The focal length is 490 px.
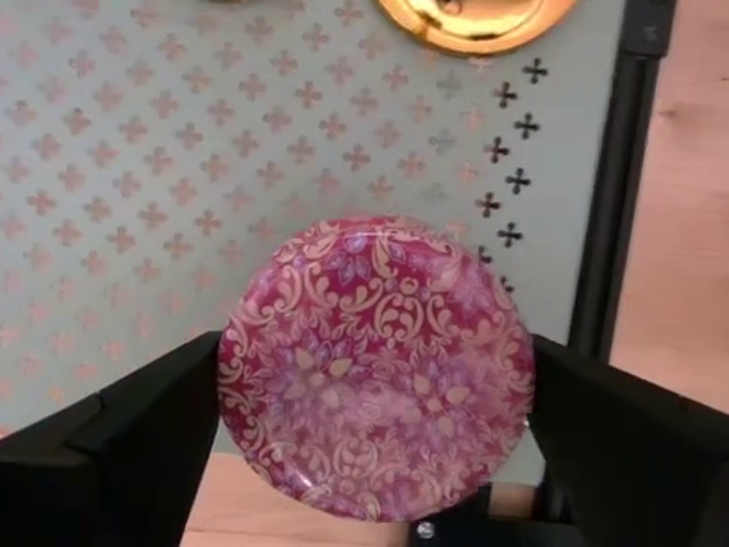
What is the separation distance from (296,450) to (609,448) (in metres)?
0.053

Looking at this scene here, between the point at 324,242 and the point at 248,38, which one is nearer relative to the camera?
the point at 324,242

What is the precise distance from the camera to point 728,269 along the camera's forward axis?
0.982 ft

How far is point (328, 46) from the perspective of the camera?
0.452 ft

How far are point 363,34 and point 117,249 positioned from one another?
9.3 centimetres

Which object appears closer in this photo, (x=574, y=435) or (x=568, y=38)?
(x=574, y=435)

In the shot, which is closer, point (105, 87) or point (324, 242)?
point (324, 242)

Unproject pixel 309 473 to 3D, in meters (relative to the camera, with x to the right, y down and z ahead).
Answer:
(-0.011, 0.038, 0.093)

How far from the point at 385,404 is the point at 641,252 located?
257mm

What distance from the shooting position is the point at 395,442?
3.61 inches

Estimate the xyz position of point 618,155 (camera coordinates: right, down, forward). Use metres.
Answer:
(0.136, -0.063, 0.273)

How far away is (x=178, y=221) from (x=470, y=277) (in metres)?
0.089

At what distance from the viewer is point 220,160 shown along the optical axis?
138 millimetres

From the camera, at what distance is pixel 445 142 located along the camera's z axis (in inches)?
5.68

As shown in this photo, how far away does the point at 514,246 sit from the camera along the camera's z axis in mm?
150

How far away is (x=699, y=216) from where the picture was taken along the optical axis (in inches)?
11.58

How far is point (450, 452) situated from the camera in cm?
9.2

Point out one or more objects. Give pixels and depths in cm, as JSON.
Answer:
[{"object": "round pink flowery tin", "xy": [375, 369], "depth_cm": 8.9}]
